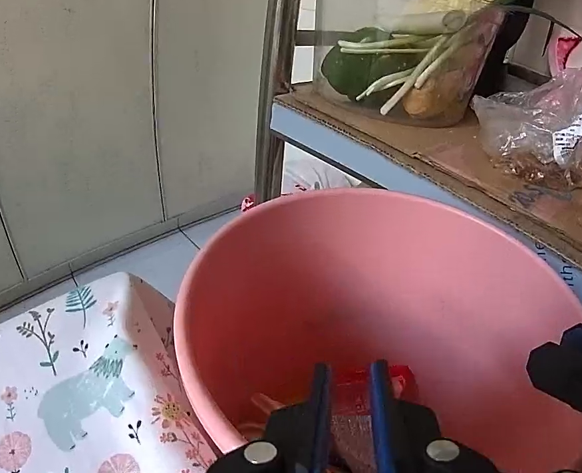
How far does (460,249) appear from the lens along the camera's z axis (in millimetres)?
272

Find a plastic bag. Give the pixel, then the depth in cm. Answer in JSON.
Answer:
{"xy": [563, 126], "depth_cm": 26.9}

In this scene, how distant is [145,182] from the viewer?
0.949 metres

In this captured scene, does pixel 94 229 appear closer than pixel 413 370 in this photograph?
No

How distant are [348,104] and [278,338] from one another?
265mm

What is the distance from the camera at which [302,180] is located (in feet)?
2.895

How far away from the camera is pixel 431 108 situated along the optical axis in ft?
1.291

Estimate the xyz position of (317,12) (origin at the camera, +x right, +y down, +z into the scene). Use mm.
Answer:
(21, -249, 406)

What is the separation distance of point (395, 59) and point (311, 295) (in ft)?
0.837

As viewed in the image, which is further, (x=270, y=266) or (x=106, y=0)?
(x=106, y=0)

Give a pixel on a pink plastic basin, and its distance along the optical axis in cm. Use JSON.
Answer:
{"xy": [390, 278], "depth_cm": 30.1}

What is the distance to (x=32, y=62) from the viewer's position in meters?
0.627

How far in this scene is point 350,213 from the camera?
0.908ft

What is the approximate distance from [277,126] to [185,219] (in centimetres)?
65.7

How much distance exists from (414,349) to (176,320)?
0.220 meters

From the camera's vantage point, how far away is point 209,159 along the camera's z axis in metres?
1.039

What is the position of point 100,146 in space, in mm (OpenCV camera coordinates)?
(-423, -203, 822)

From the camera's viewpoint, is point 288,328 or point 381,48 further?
point 381,48

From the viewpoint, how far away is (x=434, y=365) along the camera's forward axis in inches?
12.30
